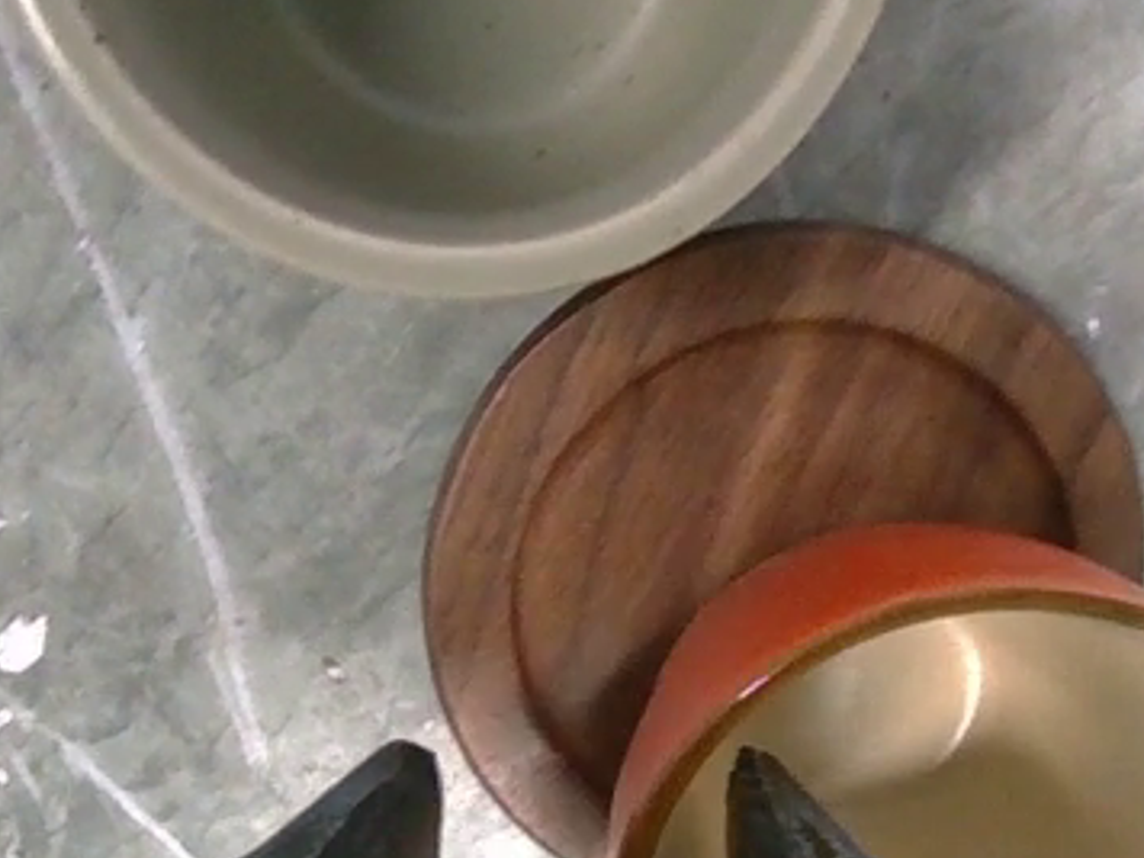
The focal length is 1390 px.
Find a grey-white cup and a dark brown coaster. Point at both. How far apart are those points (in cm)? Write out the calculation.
Grey-white cup: at (454, 49), depth ~ 14.3 cm
Dark brown coaster: at (804, 387), depth ~ 16.3 cm
Gap in the image plane ~ 5.0 cm
Depth gap = 16.3 - 14.3 = 2.0 cm
Distance = sqrt(gap in the image plane**2 + depth gap**2) = sqrt(5.0**2 + 2.0**2) = 5.4 cm
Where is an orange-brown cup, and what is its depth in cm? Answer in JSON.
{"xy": [1052, 750], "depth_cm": 15.8}
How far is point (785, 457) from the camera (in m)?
0.166
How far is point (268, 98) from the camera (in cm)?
12.3
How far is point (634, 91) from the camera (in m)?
0.139
